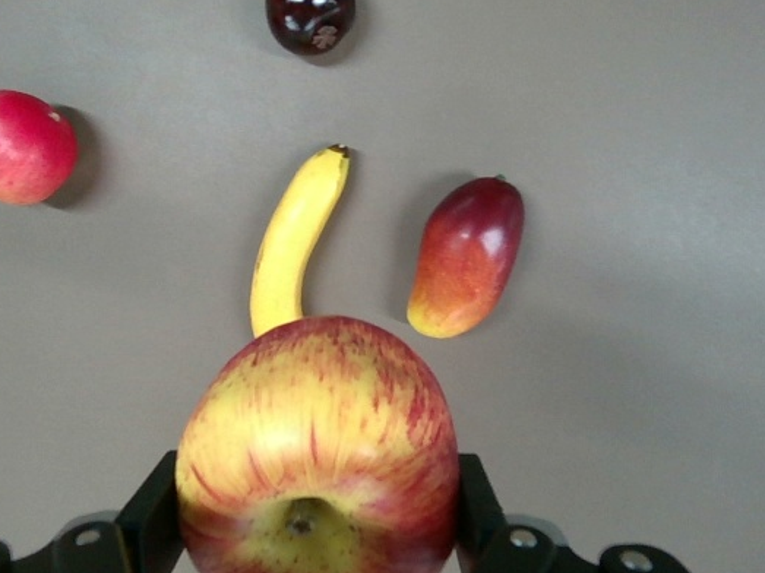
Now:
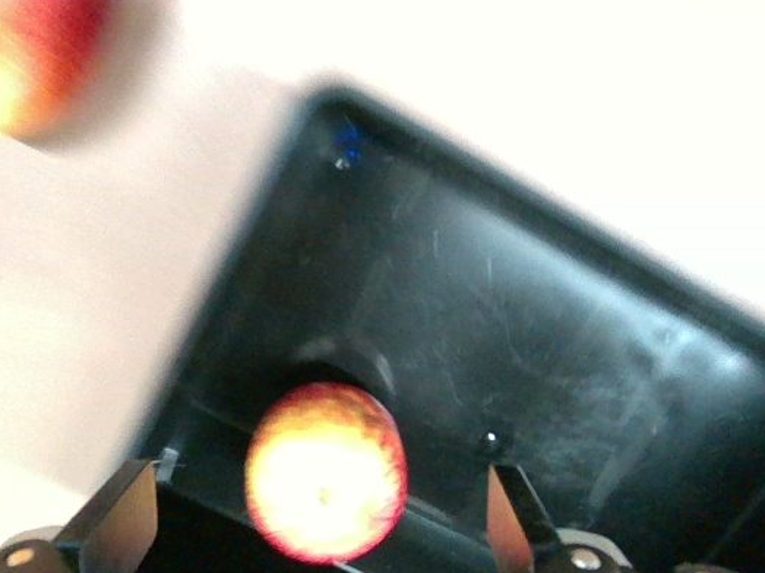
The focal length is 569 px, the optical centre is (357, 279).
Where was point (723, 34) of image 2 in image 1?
out of view
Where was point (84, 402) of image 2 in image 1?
hidden
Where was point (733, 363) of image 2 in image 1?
out of view
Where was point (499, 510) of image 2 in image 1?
on the gripper
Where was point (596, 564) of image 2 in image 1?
on the gripper
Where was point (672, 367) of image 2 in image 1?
out of view
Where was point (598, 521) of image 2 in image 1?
out of view
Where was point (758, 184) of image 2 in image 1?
out of view
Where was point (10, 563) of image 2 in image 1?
on the gripper
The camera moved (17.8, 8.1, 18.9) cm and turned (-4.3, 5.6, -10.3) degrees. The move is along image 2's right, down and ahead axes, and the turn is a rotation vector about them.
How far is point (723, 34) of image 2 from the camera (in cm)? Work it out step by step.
In image 1: out of view, so can't triangulate
Estimated depth ≈ 24.7 cm
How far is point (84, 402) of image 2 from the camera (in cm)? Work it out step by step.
In image 1: hidden, so can't triangulate
Estimated depth ≈ 30.0 cm
